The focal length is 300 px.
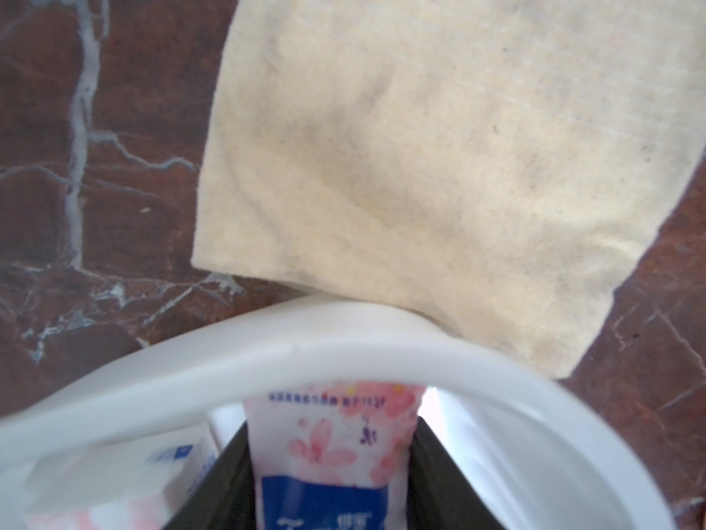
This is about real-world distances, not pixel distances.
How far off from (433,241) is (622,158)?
0.191 feet

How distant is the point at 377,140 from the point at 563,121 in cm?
5.4

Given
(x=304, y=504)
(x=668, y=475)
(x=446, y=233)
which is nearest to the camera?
(x=304, y=504)

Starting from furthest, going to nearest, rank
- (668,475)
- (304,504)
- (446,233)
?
(668,475)
(446,233)
(304,504)

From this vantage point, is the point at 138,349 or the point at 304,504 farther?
the point at 138,349

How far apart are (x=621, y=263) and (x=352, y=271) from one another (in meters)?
0.083

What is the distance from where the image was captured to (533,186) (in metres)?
0.093

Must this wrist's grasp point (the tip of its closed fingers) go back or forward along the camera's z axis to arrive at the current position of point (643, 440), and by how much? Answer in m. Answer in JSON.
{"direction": "forward", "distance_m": 0.027}

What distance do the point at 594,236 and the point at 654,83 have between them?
0.137ft

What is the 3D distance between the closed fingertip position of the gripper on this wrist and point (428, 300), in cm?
4.9

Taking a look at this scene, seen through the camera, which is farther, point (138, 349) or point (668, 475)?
point (668, 475)

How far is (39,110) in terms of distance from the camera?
3.43 inches

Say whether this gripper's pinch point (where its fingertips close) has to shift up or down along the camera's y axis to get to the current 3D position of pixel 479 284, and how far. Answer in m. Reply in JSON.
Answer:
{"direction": "up", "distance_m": 0.044}

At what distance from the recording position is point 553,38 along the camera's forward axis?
0.280 ft

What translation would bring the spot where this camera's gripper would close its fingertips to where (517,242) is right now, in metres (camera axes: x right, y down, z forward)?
(0.057, -0.056, 0.000)

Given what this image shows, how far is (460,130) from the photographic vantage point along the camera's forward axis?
8.9 cm

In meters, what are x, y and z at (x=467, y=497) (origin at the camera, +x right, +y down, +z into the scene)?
(0.023, 0.045, 0.063)

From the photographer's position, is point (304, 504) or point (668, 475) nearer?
point (304, 504)

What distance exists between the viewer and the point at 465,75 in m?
0.086

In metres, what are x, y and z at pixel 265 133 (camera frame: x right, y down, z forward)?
(-0.026, -0.036, 0.086)

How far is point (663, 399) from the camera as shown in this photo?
0.392ft

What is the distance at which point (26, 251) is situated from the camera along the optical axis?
0.095 meters

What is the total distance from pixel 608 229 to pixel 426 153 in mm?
60

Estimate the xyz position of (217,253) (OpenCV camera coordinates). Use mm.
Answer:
(-43, -3, 91)

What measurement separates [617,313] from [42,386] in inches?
8.34

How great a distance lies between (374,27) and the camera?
83 mm

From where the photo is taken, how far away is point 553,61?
86 millimetres
